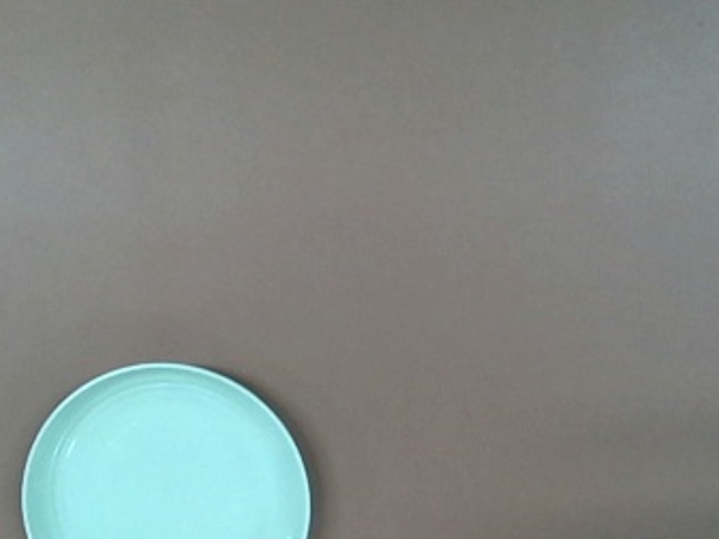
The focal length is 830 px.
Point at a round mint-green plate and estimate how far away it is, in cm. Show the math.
Location: (165, 497)
Edges: (22, 502), (309, 502)
Size in the image = 309 − 22 = 287 px
Real size ≈ 19.7 cm
Distance = focal length × real size / size in the image = 830 × 19.7 / 287 = 57.0 cm
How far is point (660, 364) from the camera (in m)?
0.562
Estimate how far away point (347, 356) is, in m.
0.569
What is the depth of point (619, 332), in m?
0.559
